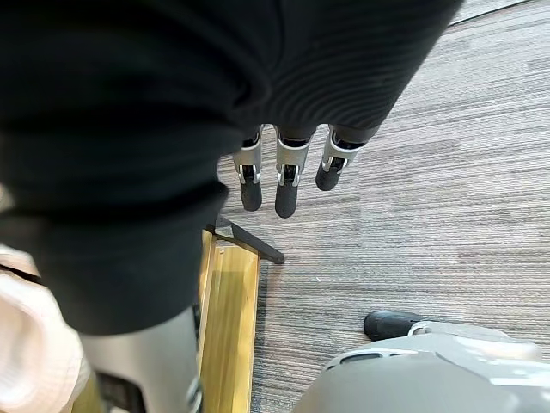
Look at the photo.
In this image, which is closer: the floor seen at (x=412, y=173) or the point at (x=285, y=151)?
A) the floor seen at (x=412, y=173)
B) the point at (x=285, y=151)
B)
